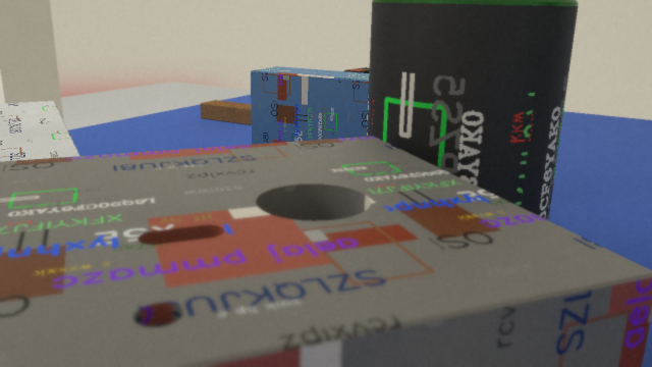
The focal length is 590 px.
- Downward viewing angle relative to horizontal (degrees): 17
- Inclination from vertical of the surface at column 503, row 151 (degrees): 0
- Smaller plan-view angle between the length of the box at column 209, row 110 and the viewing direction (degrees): 62
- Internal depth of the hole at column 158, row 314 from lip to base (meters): 0.003
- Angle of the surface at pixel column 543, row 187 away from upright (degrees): 0
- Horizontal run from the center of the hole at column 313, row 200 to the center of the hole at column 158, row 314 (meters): 0.053
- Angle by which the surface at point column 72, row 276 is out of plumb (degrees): 90
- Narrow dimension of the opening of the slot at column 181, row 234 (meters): 0.007
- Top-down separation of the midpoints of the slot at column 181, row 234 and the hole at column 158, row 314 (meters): 0.029
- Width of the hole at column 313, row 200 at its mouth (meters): 0.025
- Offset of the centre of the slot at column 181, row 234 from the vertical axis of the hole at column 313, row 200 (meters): 0.031
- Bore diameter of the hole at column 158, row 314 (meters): 0.007
